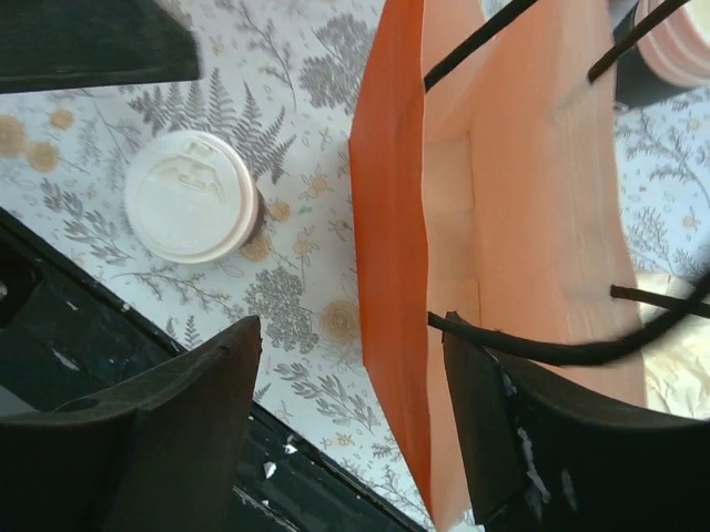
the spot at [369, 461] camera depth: 405 mm
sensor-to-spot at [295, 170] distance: 400 mm
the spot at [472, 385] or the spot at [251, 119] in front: the spot at [472, 385]
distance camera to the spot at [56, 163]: 402 mm
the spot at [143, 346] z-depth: 407 mm
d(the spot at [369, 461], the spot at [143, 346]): 238 mm
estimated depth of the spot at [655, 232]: 398 mm
